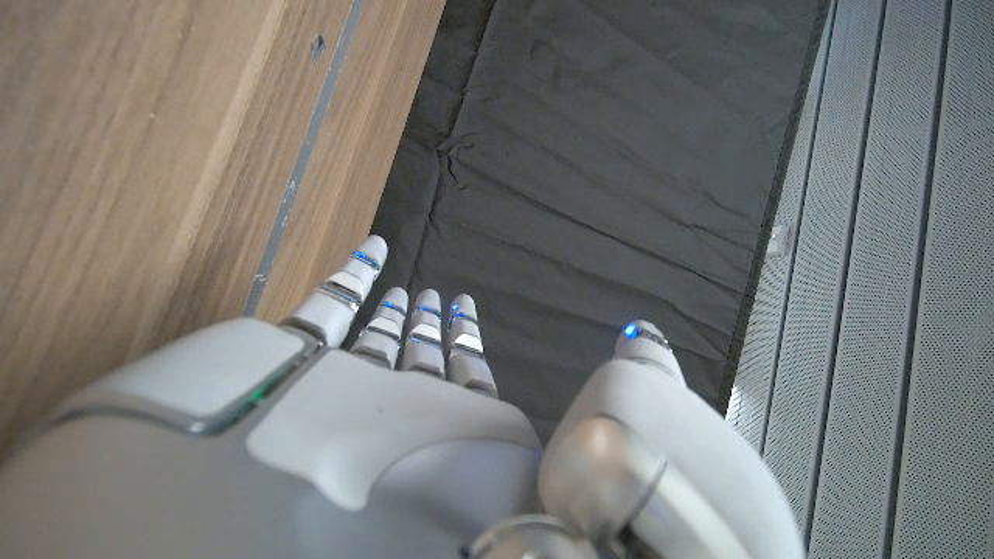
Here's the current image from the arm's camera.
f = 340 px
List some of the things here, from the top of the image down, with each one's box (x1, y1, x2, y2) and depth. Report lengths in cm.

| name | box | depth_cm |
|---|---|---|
| black fabric sheet | [371, 0, 825, 436] | 72.0 |
| gray perforated metal panel | [809, 0, 946, 559] | 107.0 |
| gray perforated metal panel | [764, 0, 881, 533] | 136.2 |
| wooden panel | [259, 0, 444, 320] | 34.6 |
| gray perforated metal panel | [727, 16, 831, 452] | 149.0 |

